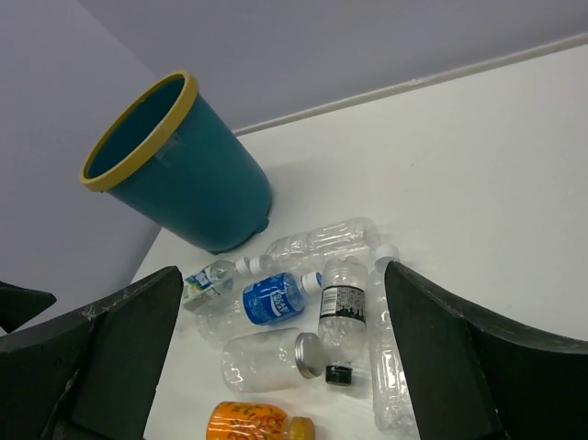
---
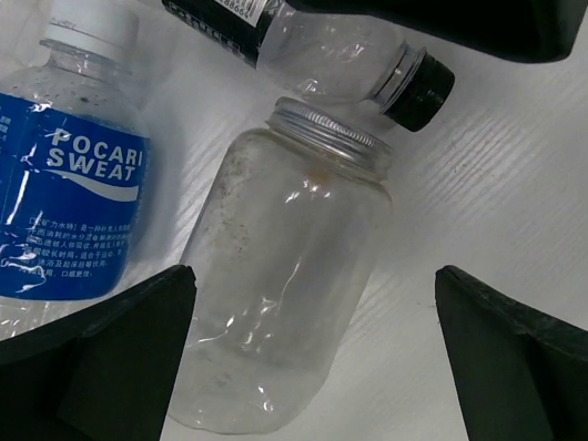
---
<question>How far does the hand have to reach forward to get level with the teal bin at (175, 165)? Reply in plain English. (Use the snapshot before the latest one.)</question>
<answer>Around 32.8 centimetres forward.</answer>
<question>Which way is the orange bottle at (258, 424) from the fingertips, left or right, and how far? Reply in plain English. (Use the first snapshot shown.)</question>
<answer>It comes to 3.6 centimetres to the left.</answer>
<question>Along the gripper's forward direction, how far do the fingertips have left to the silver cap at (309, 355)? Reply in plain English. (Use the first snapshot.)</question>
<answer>About 7.3 centimetres along the axis.</answer>
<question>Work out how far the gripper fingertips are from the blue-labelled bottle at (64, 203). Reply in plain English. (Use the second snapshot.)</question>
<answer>Something like 9.3 centimetres.</answer>
